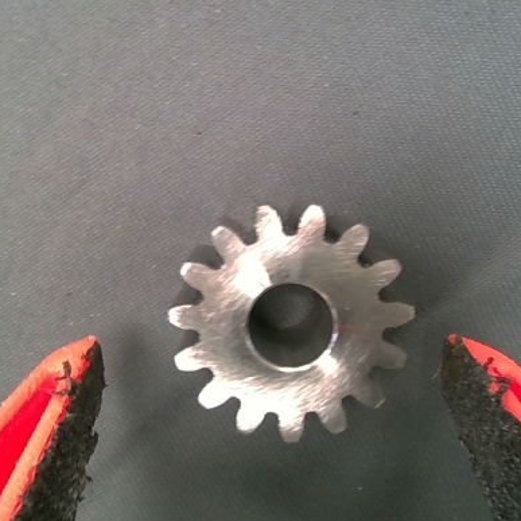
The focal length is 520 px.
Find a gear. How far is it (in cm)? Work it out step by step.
Location: (302, 259)
Edges: (272, 412), (313, 206)
Apparent size = √((313 − 272)² + (412 − 206)²) = 210 px
Actual size ≈ 3.8 cm
Distance = focal length × actual size / apparent size = 520 × 3.8 / 210 = 9.4 cm
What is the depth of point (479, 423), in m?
0.084
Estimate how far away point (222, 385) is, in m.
0.094
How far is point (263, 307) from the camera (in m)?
0.110
